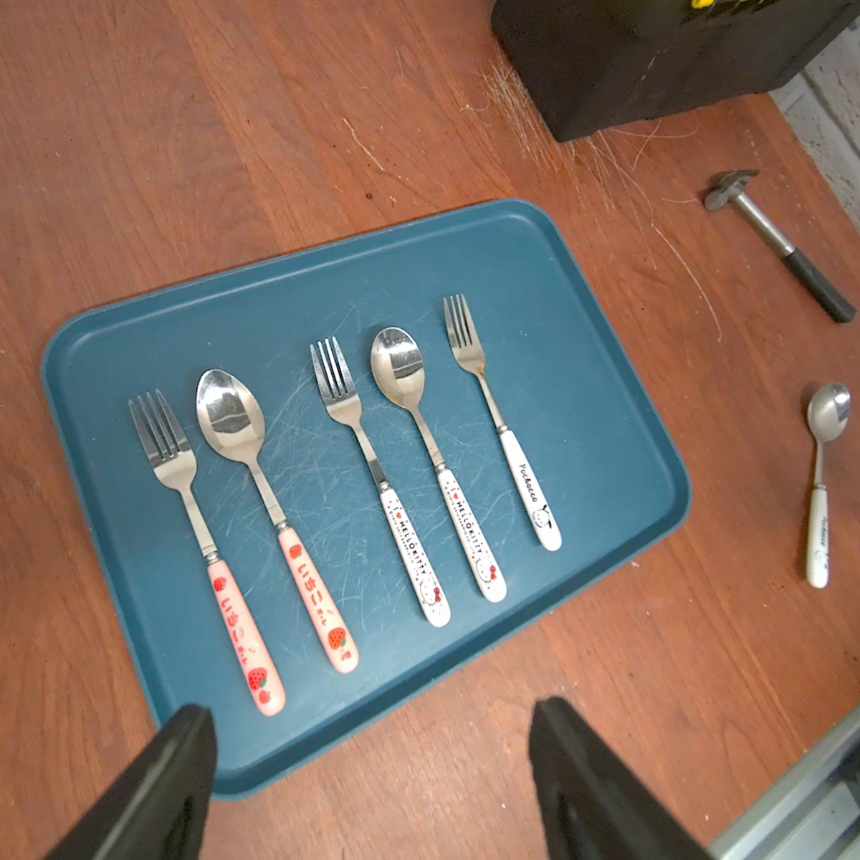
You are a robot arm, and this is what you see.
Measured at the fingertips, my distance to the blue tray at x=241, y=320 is 26.9 cm.
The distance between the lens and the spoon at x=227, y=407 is 28.0 cm.
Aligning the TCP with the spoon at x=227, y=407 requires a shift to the left.
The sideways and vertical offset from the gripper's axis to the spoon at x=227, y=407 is 8.8 cm to the left and 2.3 cm down.
